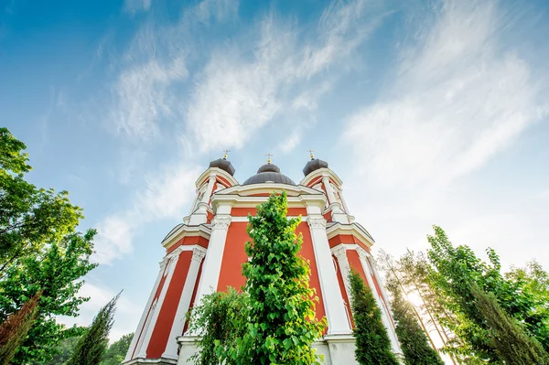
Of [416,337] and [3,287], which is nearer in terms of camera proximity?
[3,287]

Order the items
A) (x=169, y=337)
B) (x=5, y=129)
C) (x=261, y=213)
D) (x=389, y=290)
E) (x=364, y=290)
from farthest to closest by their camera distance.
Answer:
(x=389, y=290), (x=5, y=129), (x=169, y=337), (x=364, y=290), (x=261, y=213)

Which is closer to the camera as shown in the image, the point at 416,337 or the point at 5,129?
the point at 416,337

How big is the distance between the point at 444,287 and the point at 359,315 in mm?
2981

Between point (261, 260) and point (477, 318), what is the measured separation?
6426 mm

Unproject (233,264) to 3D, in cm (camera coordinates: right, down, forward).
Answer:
(-203, 411, 1153)

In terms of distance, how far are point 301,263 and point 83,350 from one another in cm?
1017

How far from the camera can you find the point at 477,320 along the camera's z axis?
6.62 meters

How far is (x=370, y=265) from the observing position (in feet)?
47.8

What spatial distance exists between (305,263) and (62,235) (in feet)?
51.7

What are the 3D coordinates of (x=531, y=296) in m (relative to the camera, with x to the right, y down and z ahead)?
(7.60, 3.39, 6.85)

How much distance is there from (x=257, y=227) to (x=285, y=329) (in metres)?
2.91

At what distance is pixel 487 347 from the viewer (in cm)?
646

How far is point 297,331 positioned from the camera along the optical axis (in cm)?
491

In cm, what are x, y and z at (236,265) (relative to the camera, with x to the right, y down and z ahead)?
(-189, 415, 1152)

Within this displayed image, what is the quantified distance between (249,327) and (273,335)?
60cm

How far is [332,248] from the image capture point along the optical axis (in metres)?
14.4

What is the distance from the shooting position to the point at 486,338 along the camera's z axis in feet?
20.2

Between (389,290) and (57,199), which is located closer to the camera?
(57,199)

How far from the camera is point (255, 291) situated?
18.2 feet

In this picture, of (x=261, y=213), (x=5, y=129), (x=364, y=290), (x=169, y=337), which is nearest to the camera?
(x=261, y=213)

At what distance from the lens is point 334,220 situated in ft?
52.6

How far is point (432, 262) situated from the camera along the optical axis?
858cm
